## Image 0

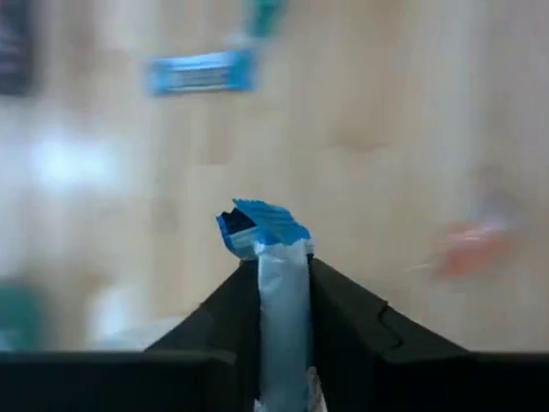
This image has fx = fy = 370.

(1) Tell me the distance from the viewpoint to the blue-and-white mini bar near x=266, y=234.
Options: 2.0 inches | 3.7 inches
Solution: 3.7 inches
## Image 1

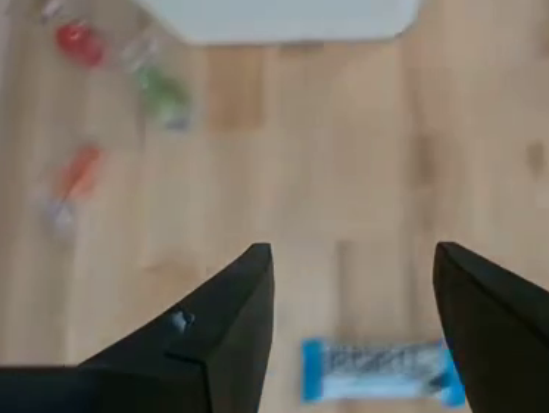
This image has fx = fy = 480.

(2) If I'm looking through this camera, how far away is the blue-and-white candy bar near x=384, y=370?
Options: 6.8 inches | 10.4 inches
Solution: 10.4 inches
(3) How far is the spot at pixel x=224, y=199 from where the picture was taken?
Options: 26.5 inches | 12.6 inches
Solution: 12.6 inches
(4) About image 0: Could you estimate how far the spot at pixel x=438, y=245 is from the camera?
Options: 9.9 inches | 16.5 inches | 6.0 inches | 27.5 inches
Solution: 9.9 inches
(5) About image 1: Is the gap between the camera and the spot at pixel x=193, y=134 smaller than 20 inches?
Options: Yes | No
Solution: Yes
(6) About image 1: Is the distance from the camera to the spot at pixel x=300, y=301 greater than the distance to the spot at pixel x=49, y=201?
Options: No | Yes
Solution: No
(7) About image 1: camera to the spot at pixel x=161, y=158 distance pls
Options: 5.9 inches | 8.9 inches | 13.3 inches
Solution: 13.3 inches
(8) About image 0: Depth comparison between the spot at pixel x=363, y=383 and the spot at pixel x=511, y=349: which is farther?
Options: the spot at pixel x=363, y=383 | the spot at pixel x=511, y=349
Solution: the spot at pixel x=511, y=349
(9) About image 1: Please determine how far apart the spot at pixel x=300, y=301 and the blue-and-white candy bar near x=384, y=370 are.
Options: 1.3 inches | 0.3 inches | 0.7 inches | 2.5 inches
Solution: 2.5 inches
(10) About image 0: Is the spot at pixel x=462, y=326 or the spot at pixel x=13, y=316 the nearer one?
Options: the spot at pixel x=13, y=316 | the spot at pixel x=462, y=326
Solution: the spot at pixel x=462, y=326
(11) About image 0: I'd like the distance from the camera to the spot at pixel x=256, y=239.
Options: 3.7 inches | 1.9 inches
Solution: 3.7 inches
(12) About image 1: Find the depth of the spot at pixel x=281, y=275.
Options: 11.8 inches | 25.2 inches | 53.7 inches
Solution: 11.8 inches
